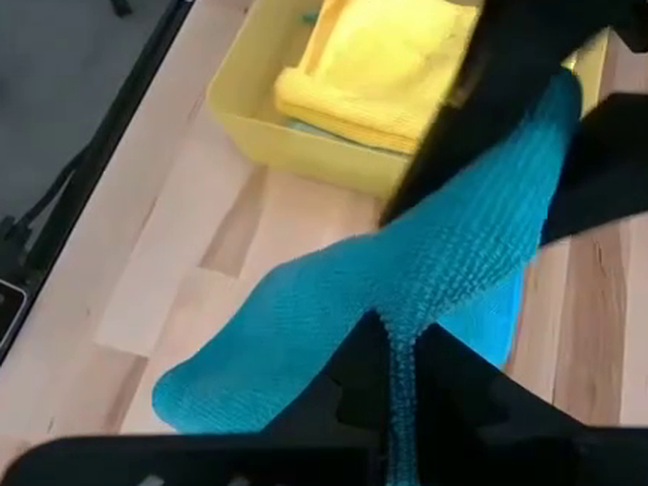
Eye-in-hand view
Let me check the distance from point (620, 323) to point (449, 263). I need it in cm. Digits only.
Answer: 28
Estimate the distance between the camera and point (413, 96). I need it in cm. Digits only.
Answer: 34
Which is at a greater distance from the camera, point (263, 24) or point (620, 323)?
Answer: point (263, 24)
